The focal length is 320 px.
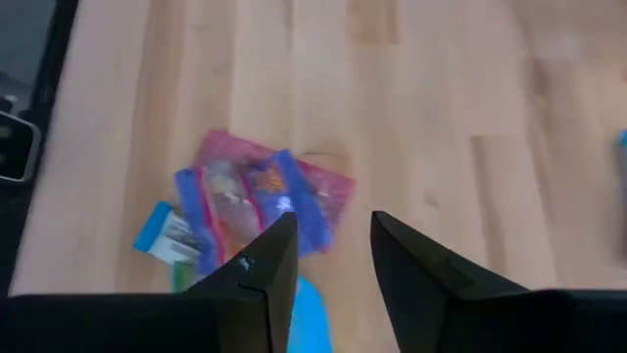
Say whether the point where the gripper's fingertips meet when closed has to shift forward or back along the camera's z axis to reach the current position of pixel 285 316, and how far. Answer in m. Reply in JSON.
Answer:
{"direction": "back", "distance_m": 0.033}

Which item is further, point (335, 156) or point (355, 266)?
point (335, 156)

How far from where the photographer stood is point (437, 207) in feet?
0.712

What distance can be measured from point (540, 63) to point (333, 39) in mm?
160

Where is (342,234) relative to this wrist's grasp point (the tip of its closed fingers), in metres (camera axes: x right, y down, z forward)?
(0.011, 0.021, 0.105)

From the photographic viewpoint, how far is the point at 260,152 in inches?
9.09

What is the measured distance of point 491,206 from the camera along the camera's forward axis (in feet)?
0.708

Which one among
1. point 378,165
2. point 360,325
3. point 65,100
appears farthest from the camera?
point 65,100

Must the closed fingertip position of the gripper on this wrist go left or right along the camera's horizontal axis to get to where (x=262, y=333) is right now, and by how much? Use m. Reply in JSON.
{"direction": "left", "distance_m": 0.019}

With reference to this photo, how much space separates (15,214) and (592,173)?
40.4 cm

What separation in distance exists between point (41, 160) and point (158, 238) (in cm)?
12.0

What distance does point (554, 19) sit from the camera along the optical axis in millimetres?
253

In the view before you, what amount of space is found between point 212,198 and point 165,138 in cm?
7.3

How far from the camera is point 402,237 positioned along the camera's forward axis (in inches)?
3.30

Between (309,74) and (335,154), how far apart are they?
0.069 metres

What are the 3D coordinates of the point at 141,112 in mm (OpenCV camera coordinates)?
(-130, -48, 244)

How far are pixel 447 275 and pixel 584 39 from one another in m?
0.289

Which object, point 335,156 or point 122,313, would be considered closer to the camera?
point 122,313

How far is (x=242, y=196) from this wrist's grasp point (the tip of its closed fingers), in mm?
109

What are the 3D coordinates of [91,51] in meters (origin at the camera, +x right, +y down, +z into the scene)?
(-0.180, -0.102, 0.260)

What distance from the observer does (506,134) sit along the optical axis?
229 mm

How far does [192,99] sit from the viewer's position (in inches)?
9.66

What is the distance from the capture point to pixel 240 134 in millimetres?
236

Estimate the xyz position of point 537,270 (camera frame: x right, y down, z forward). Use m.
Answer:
(0.146, 0.061, 0.204)

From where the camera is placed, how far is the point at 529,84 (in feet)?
0.783

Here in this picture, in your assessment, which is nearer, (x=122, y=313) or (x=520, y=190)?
(x=122, y=313)

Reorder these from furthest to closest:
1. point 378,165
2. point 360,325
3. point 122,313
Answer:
1. point 378,165
2. point 360,325
3. point 122,313
